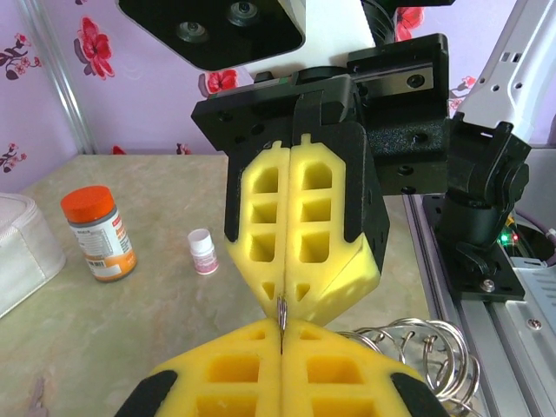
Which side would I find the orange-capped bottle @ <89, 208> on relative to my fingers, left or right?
left
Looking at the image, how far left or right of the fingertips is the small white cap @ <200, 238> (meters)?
left: 0.096 meters
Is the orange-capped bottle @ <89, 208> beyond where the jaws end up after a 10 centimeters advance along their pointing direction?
yes
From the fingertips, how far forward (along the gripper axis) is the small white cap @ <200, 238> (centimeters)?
~25.7 centimeters
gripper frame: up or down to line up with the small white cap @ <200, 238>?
down
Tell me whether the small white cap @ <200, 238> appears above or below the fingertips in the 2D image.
above
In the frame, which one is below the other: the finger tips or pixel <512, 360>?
pixel <512, 360>
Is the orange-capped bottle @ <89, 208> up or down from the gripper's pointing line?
down
